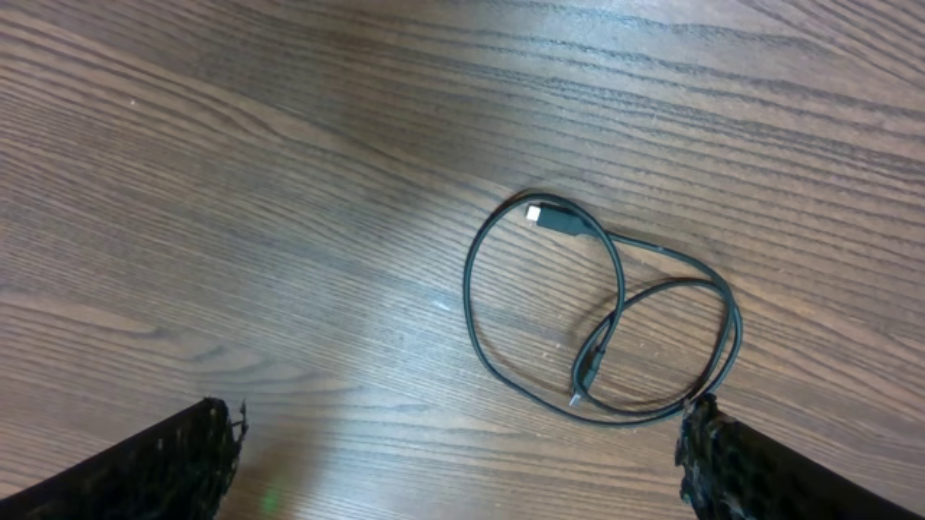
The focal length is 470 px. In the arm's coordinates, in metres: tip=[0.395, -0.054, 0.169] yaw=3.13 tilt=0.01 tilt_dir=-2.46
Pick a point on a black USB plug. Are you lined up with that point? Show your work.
Black USB plug: pixel (554, 217)
Where the gripper would land: (460, 182)
Offset right in the image: about 0.051 m
Offset up in the image: about -0.018 m
Image right, in the arm's axes = (cos(yaw), sin(yaw)) = (cos(3.13), sin(3.13)) = (-1.000, 0.012)
Image up, in the arm's axes = (-sin(yaw), cos(yaw)) = (-0.012, -1.000)
Move = offset right * image right + offset up * image up = 0.051 * (-1.000, 0.012) + (-0.018) * (-0.012, -1.000) = (-0.051, 0.019) m
Target = tip + move = (0.395, -0.054) + (-0.051, 0.019) = (0.344, -0.035) m
Distance to move = sqrt((-0.051)^2 + 0.019^2) = 0.054 m
Lined up (within 0.02 m)? 0.054 >= 0.02, so no
